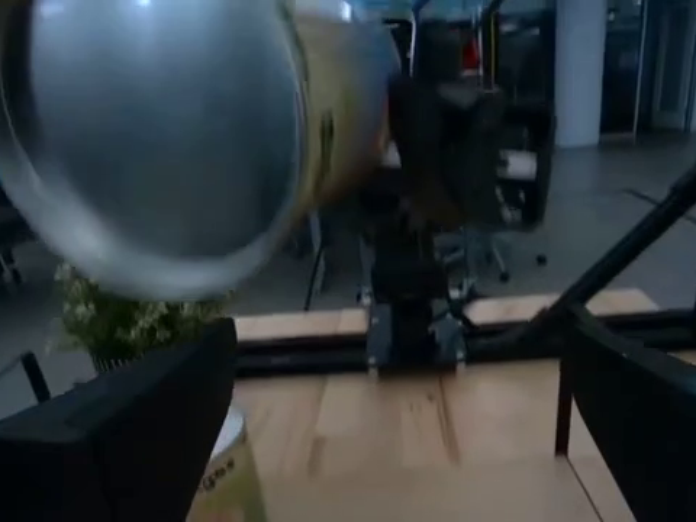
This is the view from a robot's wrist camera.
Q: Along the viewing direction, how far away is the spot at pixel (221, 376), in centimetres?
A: 9.7 cm
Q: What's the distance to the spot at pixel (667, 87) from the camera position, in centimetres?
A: 506.3 cm
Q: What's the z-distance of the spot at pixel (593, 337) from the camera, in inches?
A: 3.7 in
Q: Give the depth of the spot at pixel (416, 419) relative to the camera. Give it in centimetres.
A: 48.9 cm
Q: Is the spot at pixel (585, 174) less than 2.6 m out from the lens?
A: nope
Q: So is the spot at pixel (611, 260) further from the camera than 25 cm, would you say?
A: yep
